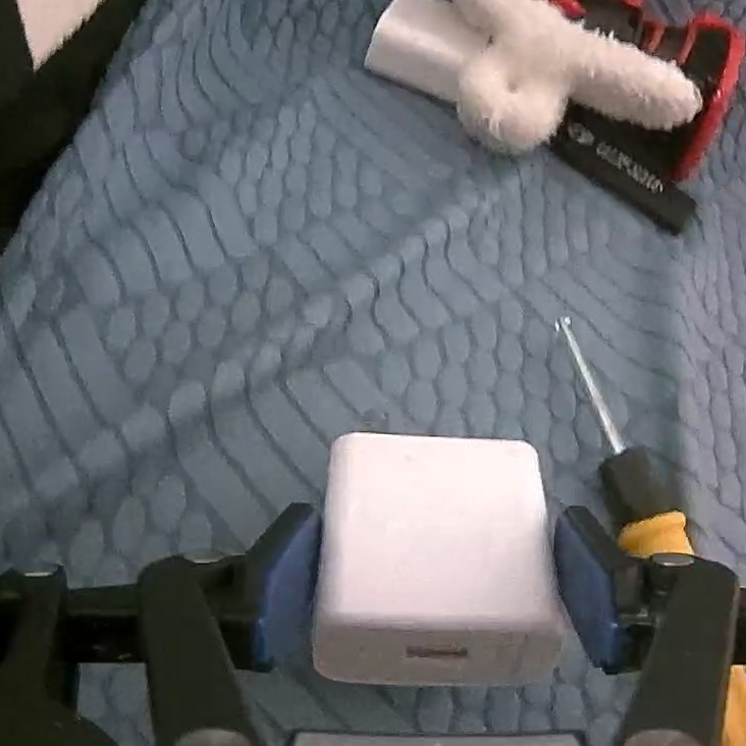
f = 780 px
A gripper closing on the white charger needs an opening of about 0.04 m.
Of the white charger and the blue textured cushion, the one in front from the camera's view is the white charger.
